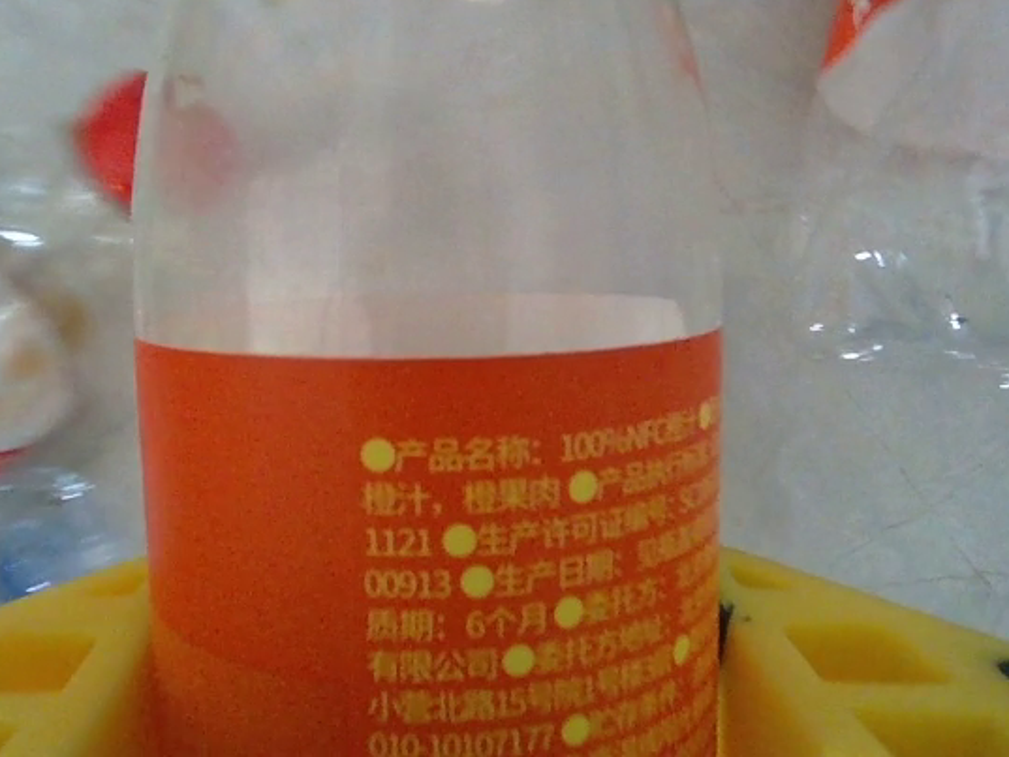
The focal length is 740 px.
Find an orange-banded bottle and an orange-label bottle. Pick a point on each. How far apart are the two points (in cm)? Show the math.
Orange-banded bottle: pixel (427, 211), depth ≈ 5.9 cm
Orange-label bottle: pixel (419, 558), depth ≈ 5.4 cm
Difference in the image plane ≈ 2.6 cm
Depth difference = 5.9 - 5.4 = 0.5 cm
Straight-line distance = sqrt(difference in the image plane^2 + depth difference^2) = sqrt(2.6^2 + 0.5^2) = 2.6 cm
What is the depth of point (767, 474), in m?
0.150
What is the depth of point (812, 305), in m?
0.148
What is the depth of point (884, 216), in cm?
14.4
